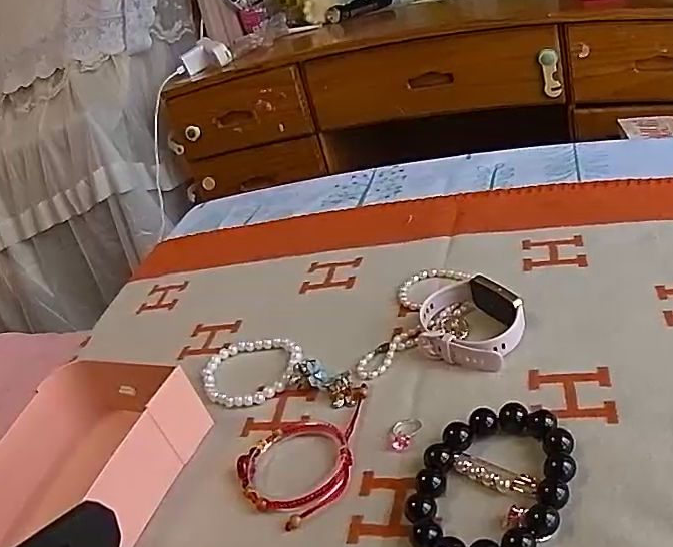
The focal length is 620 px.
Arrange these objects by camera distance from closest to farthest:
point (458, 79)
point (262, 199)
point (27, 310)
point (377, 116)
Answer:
point (262, 199), point (458, 79), point (377, 116), point (27, 310)

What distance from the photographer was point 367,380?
36.7cm

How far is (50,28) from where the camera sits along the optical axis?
1371 millimetres

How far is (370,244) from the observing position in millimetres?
516

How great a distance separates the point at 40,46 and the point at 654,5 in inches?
54.96

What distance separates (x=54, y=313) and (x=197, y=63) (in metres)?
0.785

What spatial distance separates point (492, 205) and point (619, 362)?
0.229 m

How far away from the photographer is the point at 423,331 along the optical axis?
0.364 metres

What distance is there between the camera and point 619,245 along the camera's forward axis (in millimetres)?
408

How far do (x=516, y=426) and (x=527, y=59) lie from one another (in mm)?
894

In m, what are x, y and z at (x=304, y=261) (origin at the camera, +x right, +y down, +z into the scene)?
(-0.027, -0.010, 0.527)

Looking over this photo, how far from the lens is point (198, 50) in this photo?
1.313m

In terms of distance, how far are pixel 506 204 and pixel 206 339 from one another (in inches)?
10.57

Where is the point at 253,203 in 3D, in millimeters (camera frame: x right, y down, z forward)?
(-95, -80, 692)

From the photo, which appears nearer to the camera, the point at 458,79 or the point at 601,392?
the point at 601,392

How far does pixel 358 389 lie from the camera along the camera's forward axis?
1.175 ft

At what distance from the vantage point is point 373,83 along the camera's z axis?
1.148 m

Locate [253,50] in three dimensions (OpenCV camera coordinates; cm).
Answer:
(-21.0, -51.3, 135.1)

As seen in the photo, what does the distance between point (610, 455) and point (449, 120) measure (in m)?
0.983

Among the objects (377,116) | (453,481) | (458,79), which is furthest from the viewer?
(377,116)

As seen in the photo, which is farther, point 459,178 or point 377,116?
point 377,116

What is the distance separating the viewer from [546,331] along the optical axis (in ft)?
1.162

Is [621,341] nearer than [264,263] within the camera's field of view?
Yes
